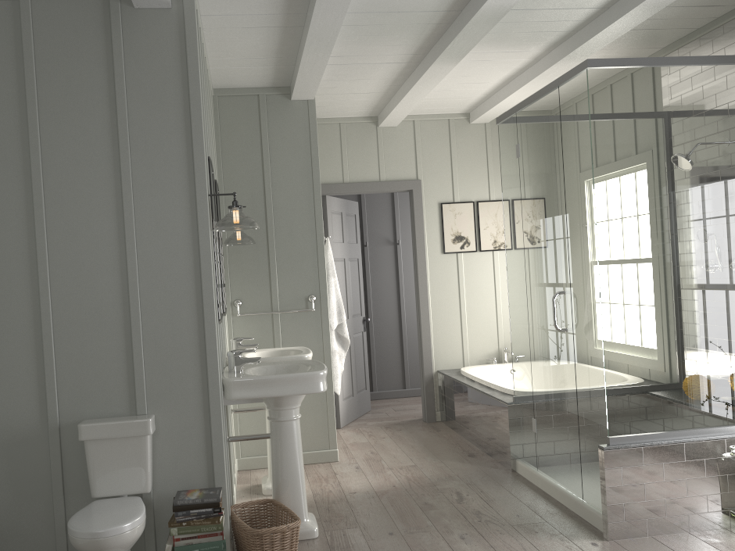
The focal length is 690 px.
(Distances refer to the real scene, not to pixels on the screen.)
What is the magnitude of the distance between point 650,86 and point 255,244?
2765mm

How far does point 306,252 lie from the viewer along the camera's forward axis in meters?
5.09

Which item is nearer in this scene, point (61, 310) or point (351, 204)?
point (61, 310)

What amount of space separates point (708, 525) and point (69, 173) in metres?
3.54

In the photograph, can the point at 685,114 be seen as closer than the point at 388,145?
Yes

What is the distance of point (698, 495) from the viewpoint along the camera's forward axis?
11.5 feet

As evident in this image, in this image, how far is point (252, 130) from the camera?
16.5ft

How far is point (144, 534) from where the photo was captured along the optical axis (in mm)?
3175

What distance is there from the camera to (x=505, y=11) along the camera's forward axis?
3.63 meters

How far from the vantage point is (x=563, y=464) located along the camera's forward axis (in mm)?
3999

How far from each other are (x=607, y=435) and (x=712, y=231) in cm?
115

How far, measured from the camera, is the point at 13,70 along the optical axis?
3091 mm

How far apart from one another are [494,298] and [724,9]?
2.99 metres

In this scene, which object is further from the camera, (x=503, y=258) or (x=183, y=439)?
(x=503, y=258)

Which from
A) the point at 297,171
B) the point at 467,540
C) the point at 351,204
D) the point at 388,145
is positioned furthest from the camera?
the point at 351,204

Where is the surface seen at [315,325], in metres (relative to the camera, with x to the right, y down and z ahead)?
(-0.39, 0.37, 5.09)

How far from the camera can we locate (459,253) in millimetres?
6345

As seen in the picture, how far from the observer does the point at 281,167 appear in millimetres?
5059

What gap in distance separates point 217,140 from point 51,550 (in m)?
2.95

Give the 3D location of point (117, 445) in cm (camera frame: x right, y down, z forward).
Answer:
(-113, 77, 305)

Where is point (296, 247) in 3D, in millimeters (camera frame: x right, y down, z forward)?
(-522, -207, 5074)

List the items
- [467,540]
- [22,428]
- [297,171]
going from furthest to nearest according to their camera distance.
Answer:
[297,171] > [467,540] > [22,428]

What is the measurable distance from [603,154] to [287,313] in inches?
98.8
